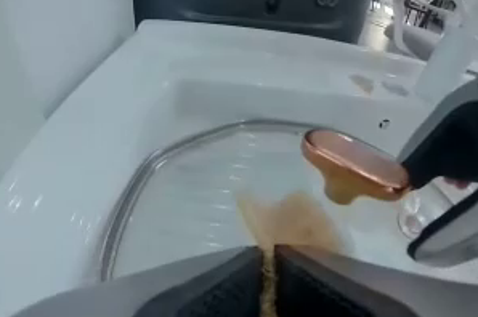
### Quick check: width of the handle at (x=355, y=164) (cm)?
4 centimetres

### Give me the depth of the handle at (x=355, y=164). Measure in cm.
14 centimetres

